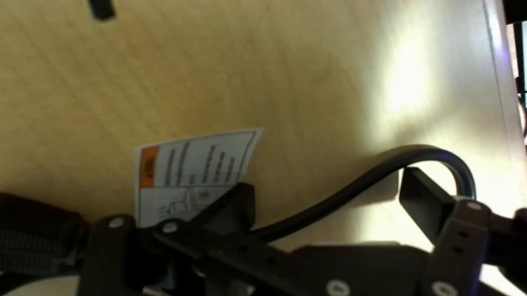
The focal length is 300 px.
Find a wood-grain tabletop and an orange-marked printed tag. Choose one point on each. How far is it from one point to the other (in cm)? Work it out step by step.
Wood-grain tabletop: pixel (246, 82), depth ≈ 13.5 cm
Orange-marked printed tag: pixel (193, 172), depth ≈ 13.5 cm
Difference across the image ≈ 4.7 cm
Depth difference = 13.5 - 13.5 = 0.0 cm
Distance = √(difference across the image² + depth difference²) = √(4.7² + 0.0²) = 4.7 cm
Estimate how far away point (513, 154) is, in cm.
19.4
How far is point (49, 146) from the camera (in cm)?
11.5
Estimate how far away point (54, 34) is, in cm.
11.0
